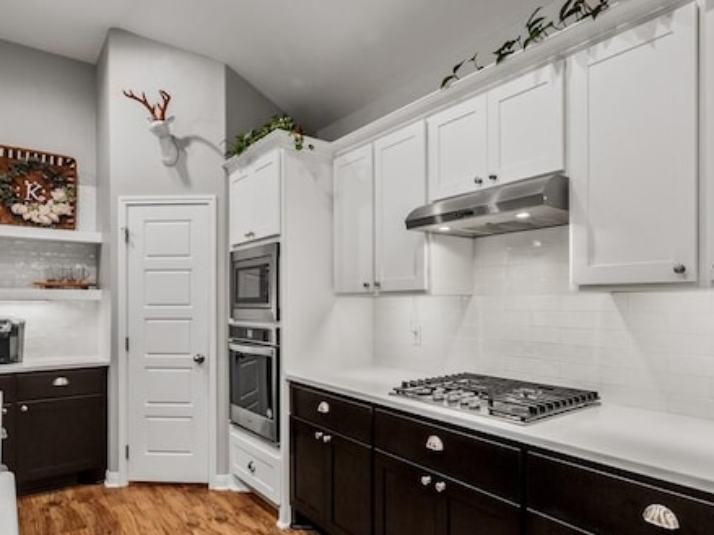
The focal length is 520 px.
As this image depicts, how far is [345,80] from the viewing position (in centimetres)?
397

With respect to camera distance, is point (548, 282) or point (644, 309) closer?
point (644, 309)

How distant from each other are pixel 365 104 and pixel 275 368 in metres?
2.12

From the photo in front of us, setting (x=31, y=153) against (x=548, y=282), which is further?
(x=31, y=153)

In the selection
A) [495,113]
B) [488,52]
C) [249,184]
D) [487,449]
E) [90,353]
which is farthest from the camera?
[90,353]

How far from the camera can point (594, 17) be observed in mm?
1862

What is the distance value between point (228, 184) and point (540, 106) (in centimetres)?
277

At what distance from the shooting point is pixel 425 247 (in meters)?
2.78

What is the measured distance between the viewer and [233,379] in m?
3.98

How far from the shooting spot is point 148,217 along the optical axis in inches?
164

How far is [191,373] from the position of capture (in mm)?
4084

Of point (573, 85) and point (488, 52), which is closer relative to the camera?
point (573, 85)

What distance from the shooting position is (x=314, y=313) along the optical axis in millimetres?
3473

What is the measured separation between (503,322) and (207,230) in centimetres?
247

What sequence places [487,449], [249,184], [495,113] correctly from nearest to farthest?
[487,449], [495,113], [249,184]

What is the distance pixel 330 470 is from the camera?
9.37ft

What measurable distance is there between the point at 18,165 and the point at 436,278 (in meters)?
3.56

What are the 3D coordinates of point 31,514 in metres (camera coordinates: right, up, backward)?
(-2.12, -1.63, -3.64)

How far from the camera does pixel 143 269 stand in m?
4.15

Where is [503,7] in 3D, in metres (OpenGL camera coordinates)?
(0.82, 1.44, -2.79)

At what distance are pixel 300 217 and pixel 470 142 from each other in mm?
1363

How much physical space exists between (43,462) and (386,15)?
3931mm

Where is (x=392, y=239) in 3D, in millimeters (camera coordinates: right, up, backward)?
(217, 161, -2988)
